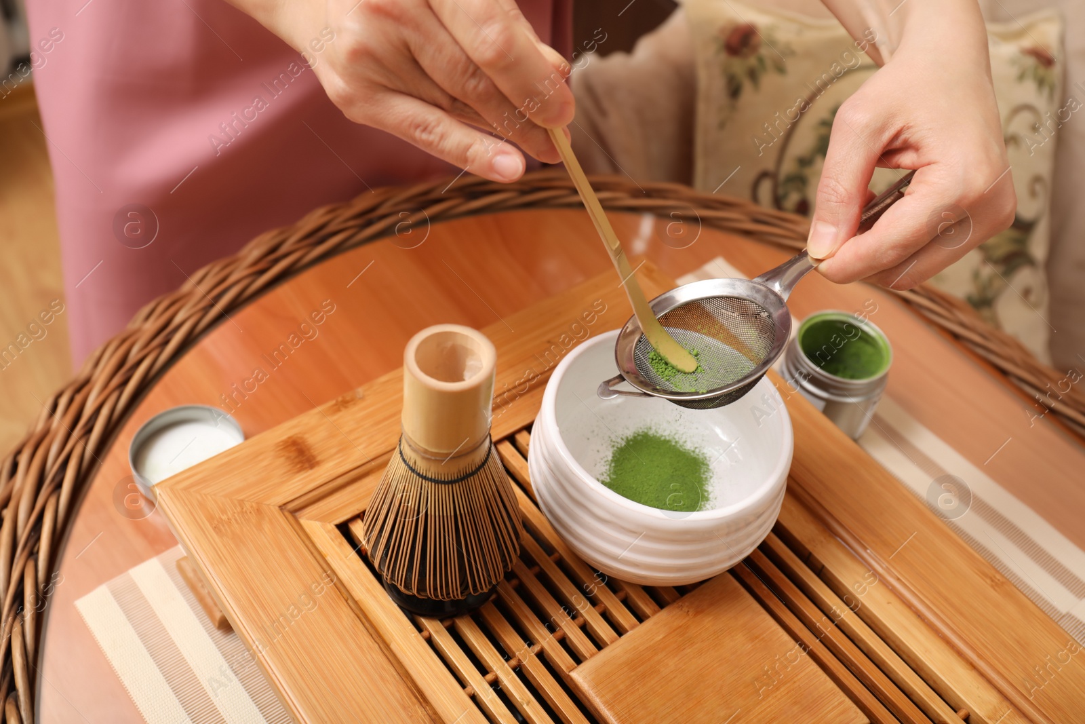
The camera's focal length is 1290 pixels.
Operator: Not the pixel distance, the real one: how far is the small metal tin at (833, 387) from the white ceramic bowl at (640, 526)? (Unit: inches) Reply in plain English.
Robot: The distance of the small metal tin at (833, 387) from the white ceramic bowl at (640, 526) is about 6.3 inches.
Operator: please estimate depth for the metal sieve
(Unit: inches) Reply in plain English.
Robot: The metal sieve lies at roughly 21.1 inches from the camera.
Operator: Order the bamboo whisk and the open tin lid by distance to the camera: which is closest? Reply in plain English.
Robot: Looking at the bamboo whisk and the open tin lid, the camera sits closer to the bamboo whisk.
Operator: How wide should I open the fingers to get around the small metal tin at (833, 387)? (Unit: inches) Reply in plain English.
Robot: The true width of the small metal tin at (833, 387) is 2.1 inches.
